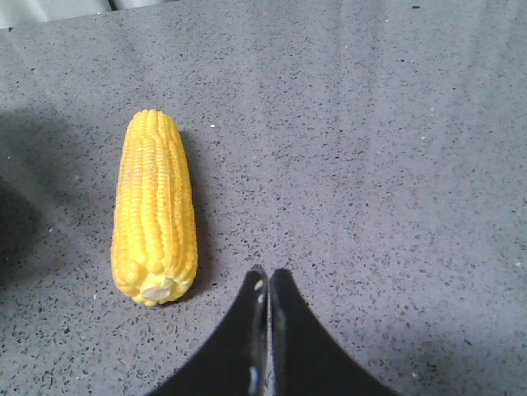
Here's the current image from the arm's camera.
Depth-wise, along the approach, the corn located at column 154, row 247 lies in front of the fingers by 10.4 cm.
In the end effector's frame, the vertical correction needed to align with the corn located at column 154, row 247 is 4.0 cm down.
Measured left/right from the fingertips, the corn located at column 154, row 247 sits 6.2 cm left.
